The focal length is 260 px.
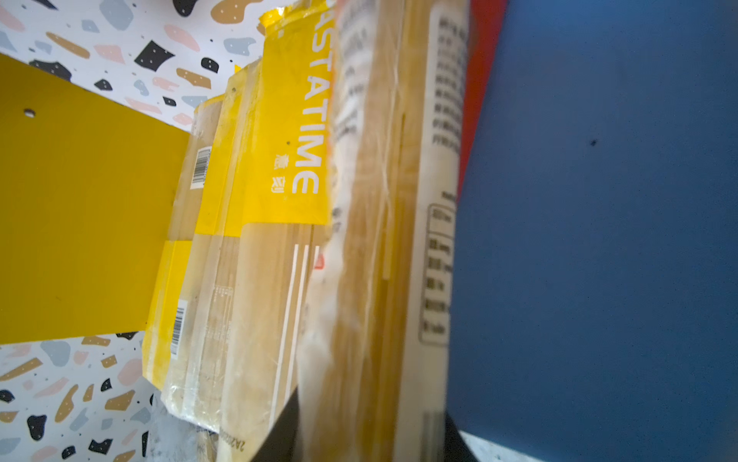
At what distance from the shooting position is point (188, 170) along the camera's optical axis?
0.851 feet

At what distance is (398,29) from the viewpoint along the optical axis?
8.0cm

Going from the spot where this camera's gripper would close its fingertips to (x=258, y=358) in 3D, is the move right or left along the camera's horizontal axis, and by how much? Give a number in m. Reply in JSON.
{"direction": "left", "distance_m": 0.052}

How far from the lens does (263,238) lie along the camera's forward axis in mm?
145

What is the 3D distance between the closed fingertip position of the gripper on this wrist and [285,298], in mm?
57

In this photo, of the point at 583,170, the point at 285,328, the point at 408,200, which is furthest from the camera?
the point at 285,328

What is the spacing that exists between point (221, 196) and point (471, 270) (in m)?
0.18

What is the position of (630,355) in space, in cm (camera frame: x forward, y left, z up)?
(7.9, -8.2, -3.6)

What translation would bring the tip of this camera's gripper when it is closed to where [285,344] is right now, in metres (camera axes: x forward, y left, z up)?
(0.034, 0.037, -0.003)

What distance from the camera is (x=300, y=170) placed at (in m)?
0.14

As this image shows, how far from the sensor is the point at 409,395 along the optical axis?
0.06 m

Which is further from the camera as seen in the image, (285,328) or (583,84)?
(285,328)

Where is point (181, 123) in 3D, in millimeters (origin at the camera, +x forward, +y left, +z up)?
(443, 311, 170)

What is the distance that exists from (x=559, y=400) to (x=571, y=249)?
0.05 metres

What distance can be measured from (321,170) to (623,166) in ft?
0.40

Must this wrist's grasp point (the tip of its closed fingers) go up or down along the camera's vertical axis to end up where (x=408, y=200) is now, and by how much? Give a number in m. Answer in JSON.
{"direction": "up", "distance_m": 0.058}

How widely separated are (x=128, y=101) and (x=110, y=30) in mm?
128

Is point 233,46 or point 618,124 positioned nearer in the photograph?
point 618,124

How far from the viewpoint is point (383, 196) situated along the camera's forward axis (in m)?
0.07

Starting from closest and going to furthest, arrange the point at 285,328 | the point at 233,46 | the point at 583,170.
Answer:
the point at 583,170
the point at 285,328
the point at 233,46

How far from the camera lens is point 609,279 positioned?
0.08m

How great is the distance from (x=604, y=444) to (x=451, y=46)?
0.12 m

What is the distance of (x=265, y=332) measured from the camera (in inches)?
5.21

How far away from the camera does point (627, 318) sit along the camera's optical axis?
81mm

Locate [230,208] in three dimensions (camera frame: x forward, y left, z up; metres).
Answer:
(0.192, 0.099, 0.014)

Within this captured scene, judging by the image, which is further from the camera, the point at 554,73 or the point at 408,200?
the point at 554,73

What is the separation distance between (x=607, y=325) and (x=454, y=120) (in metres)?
0.08
